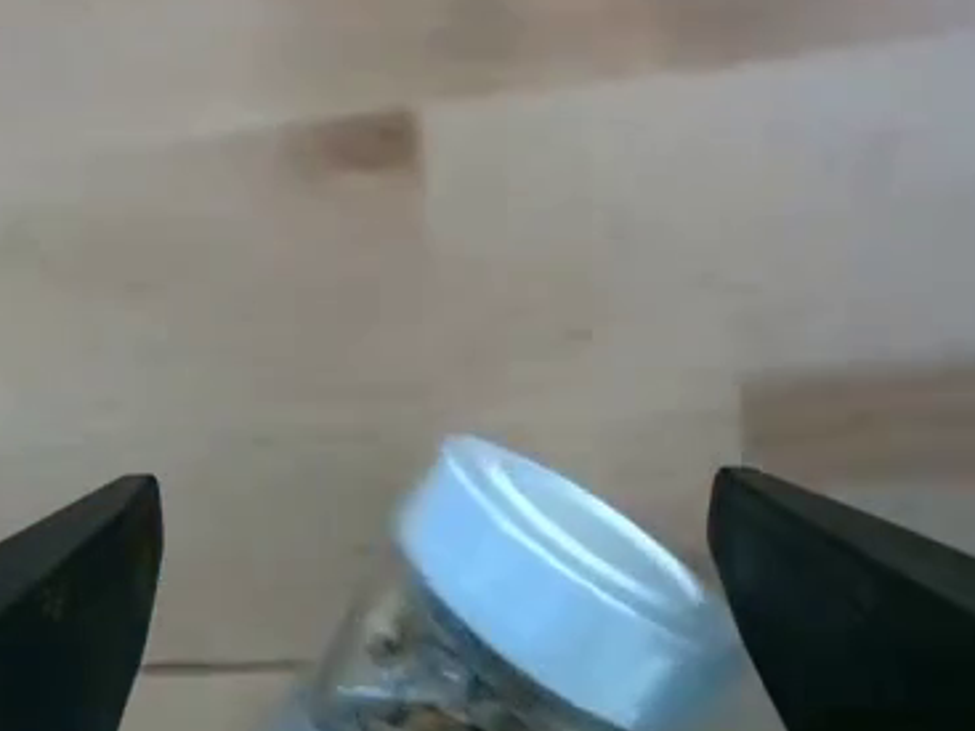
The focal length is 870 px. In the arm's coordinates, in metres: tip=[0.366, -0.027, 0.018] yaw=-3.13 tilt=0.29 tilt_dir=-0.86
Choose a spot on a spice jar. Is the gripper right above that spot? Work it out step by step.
Spice jar: pixel (530, 652)
Where the gripper would land: (475, 472)
Gap right in the picture ≈ 0.009 m
Gap up in the picture ≈ -0.012 m
Picture right, in the arm's axes = (cos(yaw), sin(yaw)) = (cos(-3.13), sin(-3.13)) = (-1.000, -0.012)
Picture up, in the arm's axes = (-sin(yaw), cos(yaw)) = (0.012, -1.000)
Move = gap right · picture right + gap up · picture up = 0.009 · (-1.000, -0.012) + (-0.012) · (0.012, -1.000) = (-0.009, 0.012) m
New position = tip + move = (0.366, -0.027) + (-0.009, 0.012) = (0.357, -0.015) m
Distance to move = √((-0.009)² + 0.012²) = 0.015 m
Lined up (within 0.02 m)? 0.015 < 0.02, so yes
